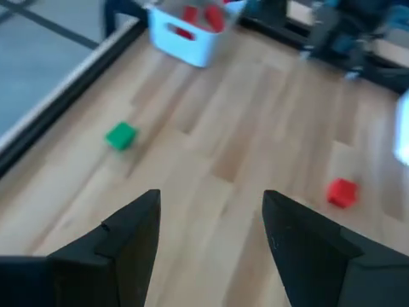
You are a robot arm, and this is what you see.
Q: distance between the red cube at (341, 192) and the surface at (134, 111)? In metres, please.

The distance of the red cube at (341, 192) from the surface at (134, 111) is about 0.339 m.

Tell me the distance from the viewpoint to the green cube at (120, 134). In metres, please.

From where the picture was taken, the green cube at (120, 134) is about 0.392 m away.

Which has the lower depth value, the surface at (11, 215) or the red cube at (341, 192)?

Between the surface at (11, 215) and the red cube at (341, 192), the one closer to the camera is the surface at (11, 215).

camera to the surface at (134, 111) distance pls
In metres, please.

The camera is separated from the surface at (134, 111) by 0.443 m.

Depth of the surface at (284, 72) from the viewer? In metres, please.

The surface at (284, 72) sits 0.568 m from the camera.

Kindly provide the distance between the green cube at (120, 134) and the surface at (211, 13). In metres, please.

The green cube at (120, 134) and the surface at (211, 13) sit about 0.348 m from each other.

